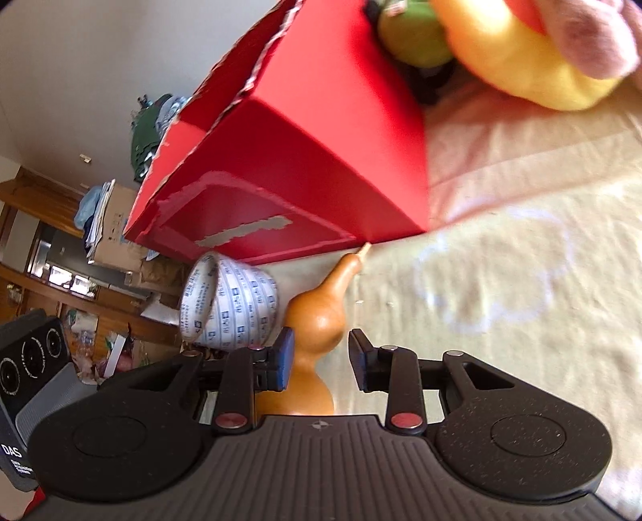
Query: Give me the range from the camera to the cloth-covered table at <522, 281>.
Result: The camera is 12.2 centimetres from the cloth-covered table at <522, 281>.
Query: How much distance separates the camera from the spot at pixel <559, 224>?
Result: That's 11.6 centimetres.
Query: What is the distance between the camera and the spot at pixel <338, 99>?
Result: The spot at pixel <338, 99> sits about 12.2 centimetres away.
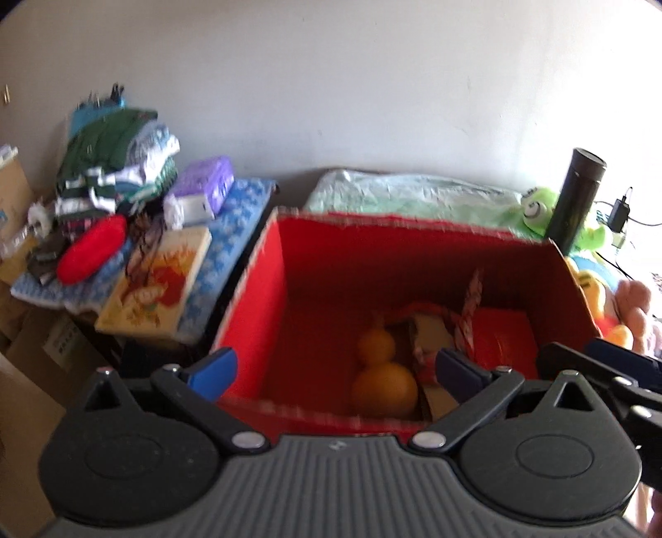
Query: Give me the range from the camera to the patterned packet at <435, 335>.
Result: The camera is 30.4 centimetres from the patterned packet at <435, 335>.
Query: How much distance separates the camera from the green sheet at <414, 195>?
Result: That's 58.1 centimetres.
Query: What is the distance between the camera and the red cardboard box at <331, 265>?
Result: The red cardboard box at <331, 265> sits about 33.1 centimetres away.
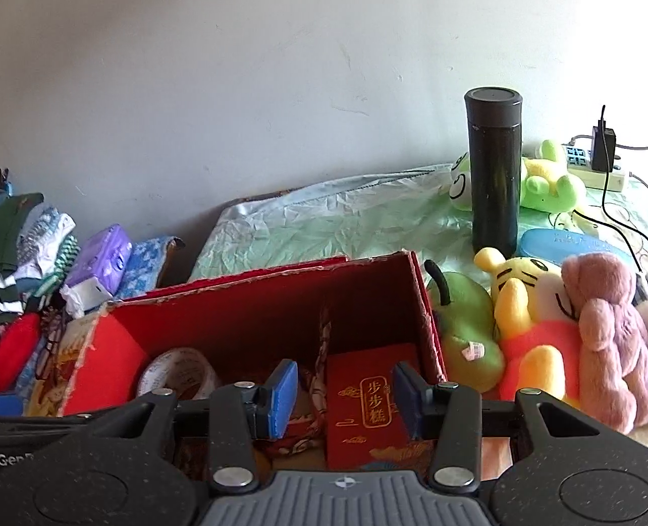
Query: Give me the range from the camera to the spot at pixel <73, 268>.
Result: The camera is 58.5 centimetres from the spot at pixel <73, 268>.
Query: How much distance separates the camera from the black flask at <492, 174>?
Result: That's 37.4 centimetres.
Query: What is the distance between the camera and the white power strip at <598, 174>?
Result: The white power strip at <598, 174> sits about 47.2 centimetres away.
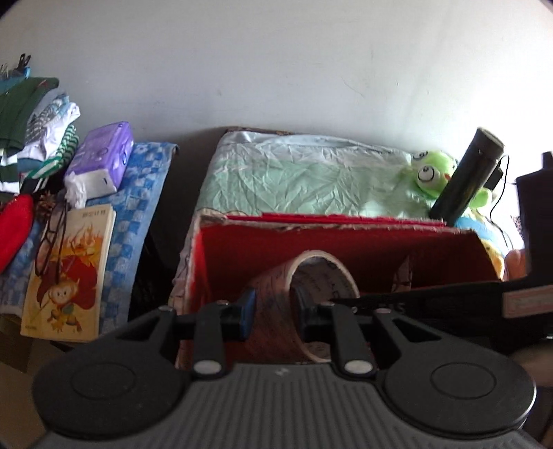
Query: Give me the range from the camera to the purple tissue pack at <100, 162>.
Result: The camera is 33.0 centimetres from the purple tissue pack at <100, 162>.
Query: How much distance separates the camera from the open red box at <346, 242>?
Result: That's 22.7 centimetres.
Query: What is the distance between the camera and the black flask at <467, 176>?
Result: The black flask at <467, 176> sits about 35.3 centimetres away.
